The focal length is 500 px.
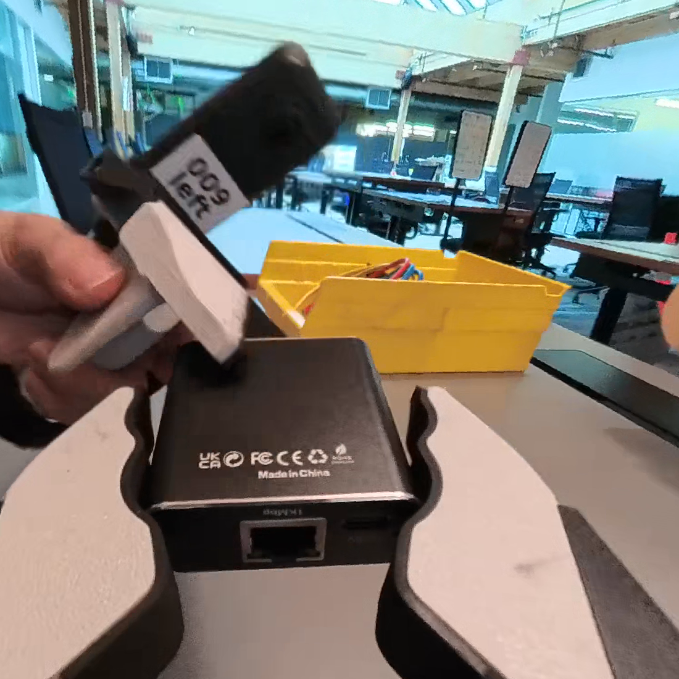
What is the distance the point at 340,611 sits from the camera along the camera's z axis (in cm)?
22.7

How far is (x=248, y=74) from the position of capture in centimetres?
22.1

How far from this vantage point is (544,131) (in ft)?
10.58

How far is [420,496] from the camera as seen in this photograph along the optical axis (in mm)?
97

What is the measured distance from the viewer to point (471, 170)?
10.189ft

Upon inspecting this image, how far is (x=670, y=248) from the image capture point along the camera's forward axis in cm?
226.9

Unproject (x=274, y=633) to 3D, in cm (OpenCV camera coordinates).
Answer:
(-3.1, 13.8, 20.6)

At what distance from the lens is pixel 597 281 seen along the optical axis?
2.31 m

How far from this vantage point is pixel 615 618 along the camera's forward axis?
0.07 meters

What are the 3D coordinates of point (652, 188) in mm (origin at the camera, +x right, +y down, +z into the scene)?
(2302, -1033, 4381)

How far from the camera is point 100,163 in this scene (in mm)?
164
